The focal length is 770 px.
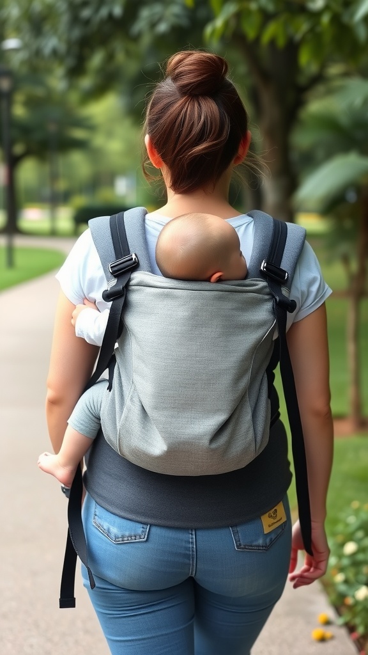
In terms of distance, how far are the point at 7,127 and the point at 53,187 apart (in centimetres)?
1633

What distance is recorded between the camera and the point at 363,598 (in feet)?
10.0

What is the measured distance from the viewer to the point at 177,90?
1.55 m

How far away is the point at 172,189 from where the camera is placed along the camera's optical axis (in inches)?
63.2

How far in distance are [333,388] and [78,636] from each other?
233 inches

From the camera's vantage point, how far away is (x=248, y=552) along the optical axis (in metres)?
1.60

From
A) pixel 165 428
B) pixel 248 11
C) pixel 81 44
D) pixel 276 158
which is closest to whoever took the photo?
pixel 165 428

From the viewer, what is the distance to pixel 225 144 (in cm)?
155

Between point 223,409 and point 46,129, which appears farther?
point 46,129

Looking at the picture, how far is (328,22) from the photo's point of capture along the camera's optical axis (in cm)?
365

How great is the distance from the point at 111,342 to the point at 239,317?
263 millimetres

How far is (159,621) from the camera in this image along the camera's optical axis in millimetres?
1634

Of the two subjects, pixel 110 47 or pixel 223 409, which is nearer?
pixel 223 409

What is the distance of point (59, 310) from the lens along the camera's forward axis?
66.5 inches

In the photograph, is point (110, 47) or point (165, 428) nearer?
point (165, 428)

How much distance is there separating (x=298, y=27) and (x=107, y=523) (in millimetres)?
3165

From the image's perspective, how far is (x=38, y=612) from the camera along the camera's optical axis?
3.35 metres

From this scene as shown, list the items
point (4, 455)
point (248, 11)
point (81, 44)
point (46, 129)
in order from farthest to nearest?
point (46, 129), point (81, 44), point (4, 455), point (248, 11)

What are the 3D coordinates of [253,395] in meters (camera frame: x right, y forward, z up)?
(0.14, 1.52, -0.13)

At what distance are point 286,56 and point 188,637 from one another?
46.6 feet

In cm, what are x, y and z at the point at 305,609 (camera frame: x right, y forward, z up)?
(53, 336, -122)

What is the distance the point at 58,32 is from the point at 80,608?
1019 cm

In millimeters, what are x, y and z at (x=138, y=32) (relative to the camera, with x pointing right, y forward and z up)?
(-645, 11086, 4212)
